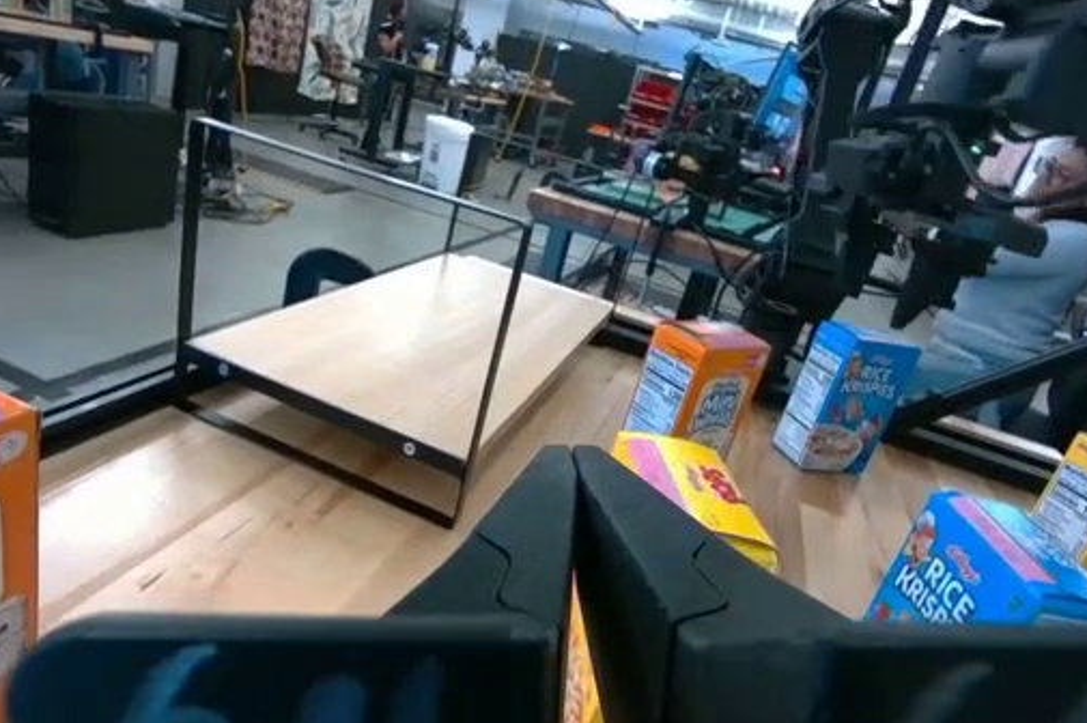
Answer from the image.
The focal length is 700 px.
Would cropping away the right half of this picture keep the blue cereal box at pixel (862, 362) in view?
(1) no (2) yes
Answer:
1
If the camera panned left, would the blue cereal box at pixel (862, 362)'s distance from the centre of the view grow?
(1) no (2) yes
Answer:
2
